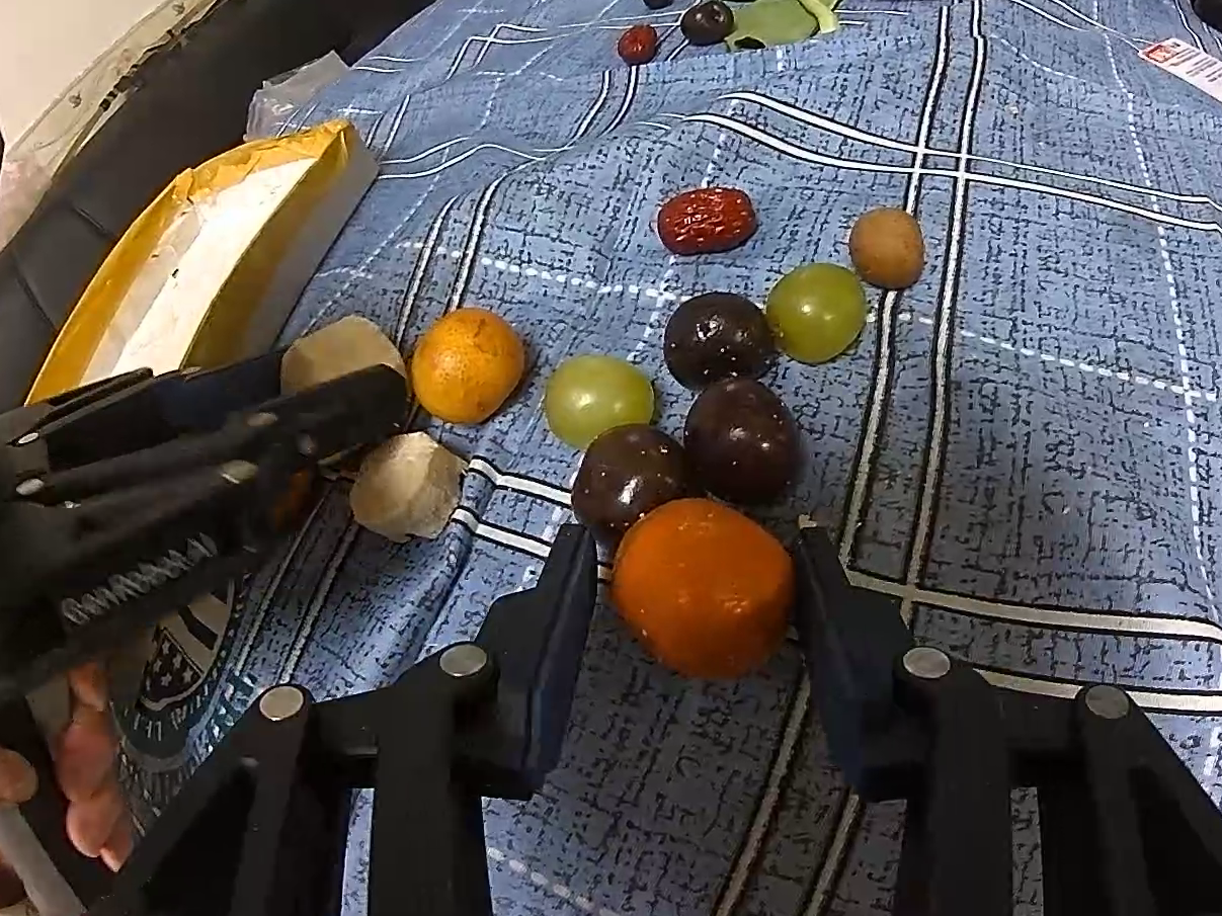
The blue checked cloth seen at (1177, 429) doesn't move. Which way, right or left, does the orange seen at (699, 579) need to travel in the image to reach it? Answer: Right
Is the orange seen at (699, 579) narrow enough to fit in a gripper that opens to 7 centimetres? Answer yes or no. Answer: Yes
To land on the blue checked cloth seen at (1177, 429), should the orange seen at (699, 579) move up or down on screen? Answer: Up
